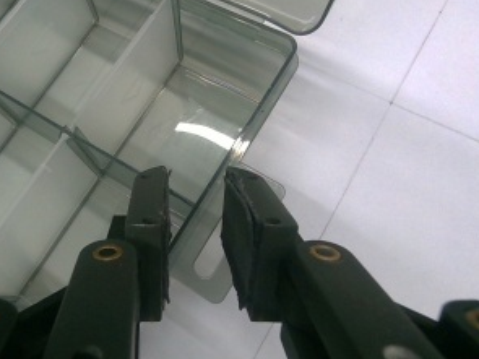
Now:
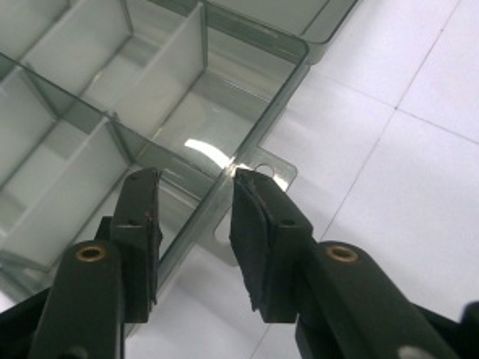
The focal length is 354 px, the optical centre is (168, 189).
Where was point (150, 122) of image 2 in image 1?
[120, 129]
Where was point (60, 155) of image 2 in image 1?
[25, 165]
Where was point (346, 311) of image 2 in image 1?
on the gripper
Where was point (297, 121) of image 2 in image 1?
[287, 121]
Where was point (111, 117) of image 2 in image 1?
[71, 133]
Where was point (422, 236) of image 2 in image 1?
[420, 246]
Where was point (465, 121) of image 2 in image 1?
[465, 115]
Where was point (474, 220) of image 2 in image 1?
[475, 226]
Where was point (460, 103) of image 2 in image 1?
[460, 95]
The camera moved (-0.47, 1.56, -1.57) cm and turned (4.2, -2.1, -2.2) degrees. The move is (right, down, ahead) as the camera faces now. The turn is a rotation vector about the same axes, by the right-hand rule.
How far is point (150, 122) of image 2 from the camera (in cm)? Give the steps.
Same point in image 1: (120, 129)
Lens distortion: small
With the camera's turn undone = (120, 129) rotated by (-4.2, 2.1, 2.2) degrees = (135, 154)
Disparity in y = 154 - 122 = 32 px
Pixels from centre = 154 - 189 = -35 px
Depth = (focal length * move down - pixels from centre * move ahead) / disparity = (354 * 1.56 - (-35) * (-1.57)) / 32 = (552.24 - 54.95) / 32 = 497.29 / 32 = 15.5 cm
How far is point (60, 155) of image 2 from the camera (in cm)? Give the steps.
Same point in image 1: (25, 165)
Lens distortion: small
With the camera's turn undone = (25, 165) rotated by (-4.2, 2.1, 2.2) degrees = (41, 186)
Disparity in y = 186 - 155 = 31 px
Pixels from centre = 186 - 189 = -3 px
Depth = (focal length * move down - pixels from centre * move ahead) / disparity = (354 * 1.56 - (-3) * (-1.57)) / 31 = (552.24 - 4.71) / 31 = 547.53 / 31 = 17.7 cm
